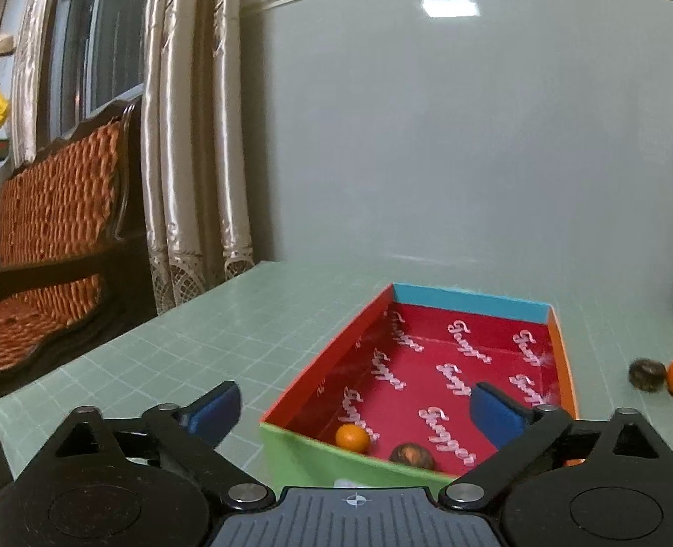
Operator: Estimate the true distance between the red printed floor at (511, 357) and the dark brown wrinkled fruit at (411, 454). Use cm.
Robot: My estimate is 18.7 centimetres.
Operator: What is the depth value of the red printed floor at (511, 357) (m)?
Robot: Estimated at 0.323 metres.
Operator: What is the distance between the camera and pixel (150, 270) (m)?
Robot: Depth: 0.653 metres.
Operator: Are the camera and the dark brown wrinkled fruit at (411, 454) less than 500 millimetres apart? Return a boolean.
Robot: True
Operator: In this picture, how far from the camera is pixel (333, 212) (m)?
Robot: The depth is 0.653 metres.
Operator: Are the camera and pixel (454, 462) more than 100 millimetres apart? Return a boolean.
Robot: True
